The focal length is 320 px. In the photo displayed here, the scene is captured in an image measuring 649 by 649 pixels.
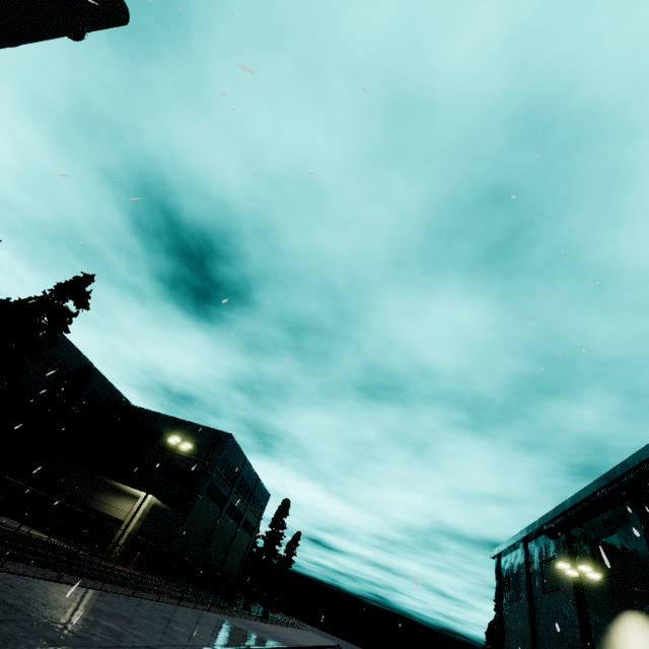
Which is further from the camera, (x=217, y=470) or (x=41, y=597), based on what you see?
(x=217, y=470)

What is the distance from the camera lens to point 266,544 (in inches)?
2680

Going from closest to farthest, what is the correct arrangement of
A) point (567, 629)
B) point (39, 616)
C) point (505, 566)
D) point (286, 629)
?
point (39, 616)
point (567, 629)
point (286, 629)
point (505, 566)

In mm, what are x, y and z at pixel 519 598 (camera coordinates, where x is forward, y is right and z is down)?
(36312, 21844, 30695)

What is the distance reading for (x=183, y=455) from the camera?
132ft

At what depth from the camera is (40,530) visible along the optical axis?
2805cm

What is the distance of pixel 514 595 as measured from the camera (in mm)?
37719

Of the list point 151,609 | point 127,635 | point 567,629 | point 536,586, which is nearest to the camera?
point 127,635

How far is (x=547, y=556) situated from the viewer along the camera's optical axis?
31.8 m

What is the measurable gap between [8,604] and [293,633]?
39.9 meters

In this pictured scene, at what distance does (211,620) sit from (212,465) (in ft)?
70.9

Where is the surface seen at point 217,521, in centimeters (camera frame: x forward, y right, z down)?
(4184, -1380, 2543)

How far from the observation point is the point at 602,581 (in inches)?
926

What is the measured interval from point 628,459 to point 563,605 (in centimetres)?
1627

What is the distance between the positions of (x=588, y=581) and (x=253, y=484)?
41.5m

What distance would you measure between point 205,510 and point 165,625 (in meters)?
30.4

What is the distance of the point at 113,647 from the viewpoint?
7.20 m

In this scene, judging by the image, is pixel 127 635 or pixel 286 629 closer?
pixel 127 635

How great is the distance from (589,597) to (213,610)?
2829 centimetres

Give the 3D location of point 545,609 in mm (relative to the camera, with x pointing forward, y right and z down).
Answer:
(30516, 20741, 26844)

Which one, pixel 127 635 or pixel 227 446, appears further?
pixel 227 446

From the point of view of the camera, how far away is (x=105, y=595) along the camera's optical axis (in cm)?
1255

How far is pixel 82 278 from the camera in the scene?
75.6 ft
